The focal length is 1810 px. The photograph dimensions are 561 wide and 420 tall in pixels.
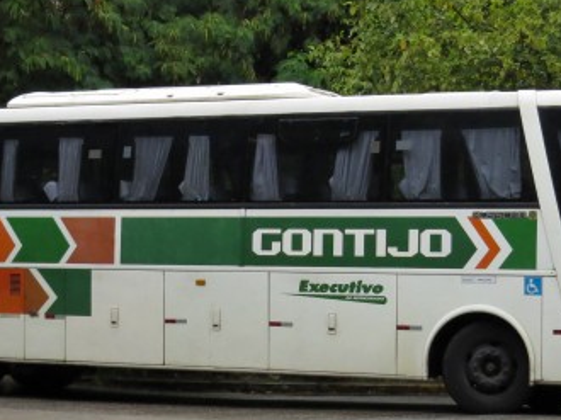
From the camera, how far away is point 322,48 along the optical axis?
27384 mm

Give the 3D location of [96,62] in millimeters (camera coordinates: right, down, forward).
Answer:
(-3036, -2434, 29793)

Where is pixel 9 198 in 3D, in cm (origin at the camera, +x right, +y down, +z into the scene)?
(-319, -14, 2128)

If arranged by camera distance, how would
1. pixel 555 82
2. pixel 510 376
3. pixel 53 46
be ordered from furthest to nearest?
pixel 53 46 > pixel 555 82 > pixel 510 376

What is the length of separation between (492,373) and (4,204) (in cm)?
634

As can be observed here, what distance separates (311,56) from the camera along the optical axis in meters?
27.7

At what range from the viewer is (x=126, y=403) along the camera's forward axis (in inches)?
833

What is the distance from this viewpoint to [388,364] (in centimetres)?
1896

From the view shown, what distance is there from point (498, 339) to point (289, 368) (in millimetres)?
2389

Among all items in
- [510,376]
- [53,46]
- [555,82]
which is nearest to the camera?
[510,376]

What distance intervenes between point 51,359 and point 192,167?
116 inches

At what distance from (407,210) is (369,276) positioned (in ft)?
2.67

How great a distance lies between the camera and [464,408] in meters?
18.6

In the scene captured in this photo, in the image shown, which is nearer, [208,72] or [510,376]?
[510,376]

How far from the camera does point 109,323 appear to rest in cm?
2064

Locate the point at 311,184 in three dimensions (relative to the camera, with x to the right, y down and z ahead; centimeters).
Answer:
(34, -27, 1940)

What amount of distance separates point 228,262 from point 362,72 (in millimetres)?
6588

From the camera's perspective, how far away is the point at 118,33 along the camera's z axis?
29301mm

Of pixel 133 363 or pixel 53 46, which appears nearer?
pixel 133 363

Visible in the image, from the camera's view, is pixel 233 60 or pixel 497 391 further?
pixel 233 60

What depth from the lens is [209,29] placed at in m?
30.3

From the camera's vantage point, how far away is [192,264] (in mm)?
20018

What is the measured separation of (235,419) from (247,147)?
10.4 feet
